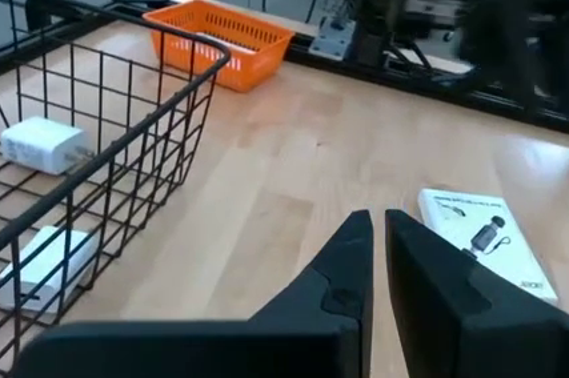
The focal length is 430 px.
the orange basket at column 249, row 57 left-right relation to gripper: left
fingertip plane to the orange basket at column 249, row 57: 37.5 cm
